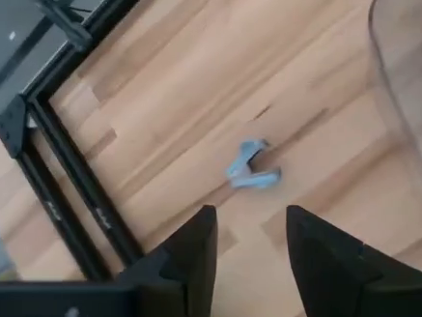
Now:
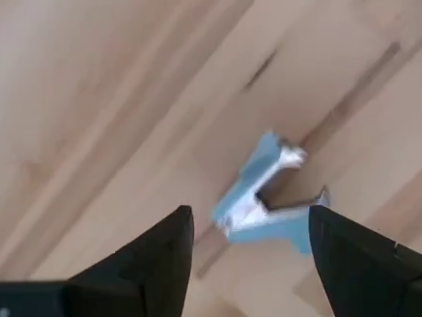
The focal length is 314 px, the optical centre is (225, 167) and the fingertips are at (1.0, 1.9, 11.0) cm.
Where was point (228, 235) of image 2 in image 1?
[231, 182]
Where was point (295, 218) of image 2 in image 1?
[266, 179]
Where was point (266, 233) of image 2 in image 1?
[251, 186]
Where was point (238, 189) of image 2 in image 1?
[240, 160]
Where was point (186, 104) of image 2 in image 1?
[226, 123]
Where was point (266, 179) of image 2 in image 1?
[253, 155]
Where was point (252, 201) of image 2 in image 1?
[245, 167]
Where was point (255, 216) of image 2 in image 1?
[246, 175]
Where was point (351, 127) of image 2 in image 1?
[301, 143]
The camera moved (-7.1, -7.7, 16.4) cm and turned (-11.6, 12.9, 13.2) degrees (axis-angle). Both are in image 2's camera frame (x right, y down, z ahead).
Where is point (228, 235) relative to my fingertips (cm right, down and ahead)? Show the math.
In image 1: (231, 182)
Lens distortion: small
With the camera's turn undone = (231, 182) rotated by (11.6, -12.9, -13.2) degrees = (155, 125)
Disparity in y = 125 − 235 = -110 px
Pixels from centre = 125 − 167 = -42 px
Depth = (focal length × move down − pixels from centre × move ahead) ÷ disparity = (314 × (-7.7) − (-42) × 16.4) ÷ (-110) = (-2417.8 − (-688.8)) ÷ (-110) = -1729 ÷ (-110) = 15.7 cm
Right of the camera = (x − centre x) × depth ÷ focal length = (228 − 225) × 15.7 ÷ 314 = 0.1 cm
Down from the camera = (y − centre y) × depth ÷ focal length = (235 − 167) × 15.7 ÷ 314 = 3.4 cm
From the fingertips = (right, down, depth) − fingertips = (0.1, 3.4, 15.7) − (1.0, 1.9, 11.0) = (-0.9, 1.5, 4.7) cm
Would closing now pinch that exact spot? no
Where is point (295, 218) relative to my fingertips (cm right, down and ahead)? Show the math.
In image 1: (266, 179)
Lens distortion: small
With the camera's turn undone = (266, 179) rotated by (11.6, -12.9, -13.2) degrees = (190, 114)
Disparity in x = 190 − 295 = -105 px
Pixels from centre = 190 − 225 = -35 px
Depth = (focal length × move right − pixels from centre × move ahead) ÷ disparity = (314 × (-7.1) − (-35) × 16.4) ÷ (-105) = (-2229.4 − (-574)) ÷ (-105) = -1655.4 ÷ (-105) = 15.8 cm
Right of the camera = (x − centre x) × depth ÷ focal length = (295 − 225) × 15.8 ÷ 314 = 3.5 cm
Down from the camera = (y − centre y) × depth ÷ focal length = (218 − 167) × 15.8 ÷ 314 = 2.6 cm
From the fingertips = (right, down, depth) − fingertips = (3.5, 2.6, 15.8) − (1.0, 1.9, 11.0) = (2.5, 0.7, 4.8) cm
Would closing now pinch that exact spot? no
